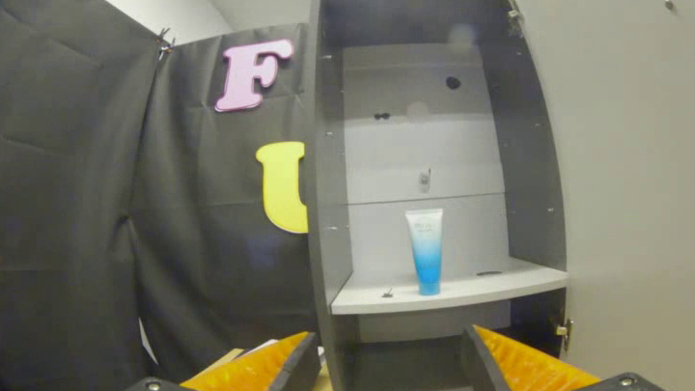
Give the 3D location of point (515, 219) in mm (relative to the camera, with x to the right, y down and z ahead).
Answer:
(378, 65, 620)

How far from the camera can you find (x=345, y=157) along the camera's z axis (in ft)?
2.461

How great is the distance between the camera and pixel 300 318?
95.9cm

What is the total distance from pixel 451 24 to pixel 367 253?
0.674 meters

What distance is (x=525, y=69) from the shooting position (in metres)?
0.477

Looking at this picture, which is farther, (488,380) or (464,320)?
(464,320)

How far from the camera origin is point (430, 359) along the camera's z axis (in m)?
0.537

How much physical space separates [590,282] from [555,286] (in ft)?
0.217

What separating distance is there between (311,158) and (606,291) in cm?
46.5

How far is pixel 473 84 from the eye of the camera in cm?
75.8

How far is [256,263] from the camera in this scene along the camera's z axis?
1.003 metres

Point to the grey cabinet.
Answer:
(327,224)

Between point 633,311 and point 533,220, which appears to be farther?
point 533,220

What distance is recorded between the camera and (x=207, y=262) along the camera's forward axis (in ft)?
3.333

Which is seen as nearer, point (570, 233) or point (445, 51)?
point (570, 233)

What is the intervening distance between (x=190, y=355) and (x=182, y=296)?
0.970 feet

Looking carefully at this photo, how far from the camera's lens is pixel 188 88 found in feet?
3.873

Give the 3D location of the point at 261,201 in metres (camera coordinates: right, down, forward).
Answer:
(-0.302, 0.024, 1.045)
